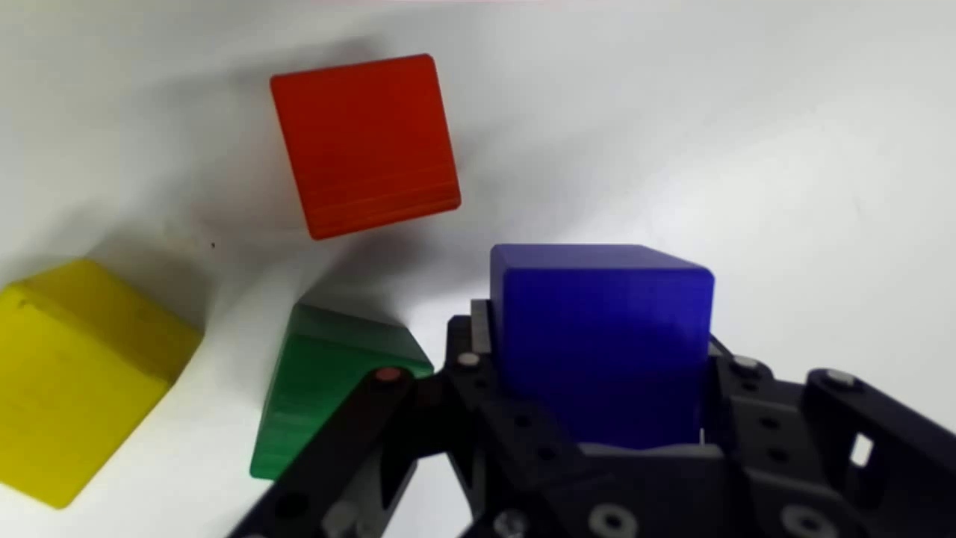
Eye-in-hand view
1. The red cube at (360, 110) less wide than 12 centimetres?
yes
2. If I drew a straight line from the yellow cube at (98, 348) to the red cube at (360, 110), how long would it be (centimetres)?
Straight line: 10.1 centimetres.
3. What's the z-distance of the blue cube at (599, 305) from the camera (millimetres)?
It's 121 millimetres away.
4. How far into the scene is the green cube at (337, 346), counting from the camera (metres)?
I'd say 0.165 metres.
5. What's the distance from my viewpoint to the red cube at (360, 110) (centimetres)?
I'd say 15.5 centimetres.
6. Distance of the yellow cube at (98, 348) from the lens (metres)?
Around 0.144 metres.
